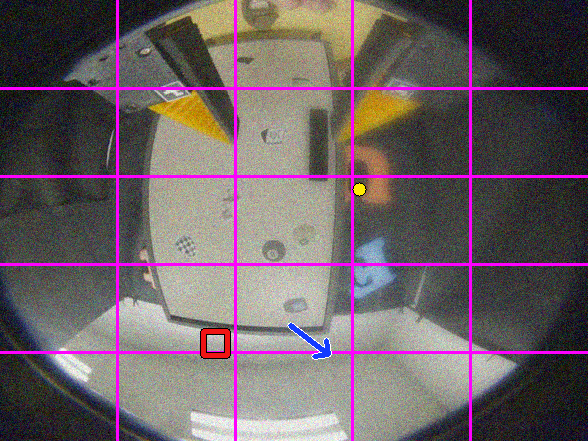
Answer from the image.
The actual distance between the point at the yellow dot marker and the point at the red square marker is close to 1.66 m.
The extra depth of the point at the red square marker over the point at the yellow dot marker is 0.33 m.
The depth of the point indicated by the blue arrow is 1.45 m.
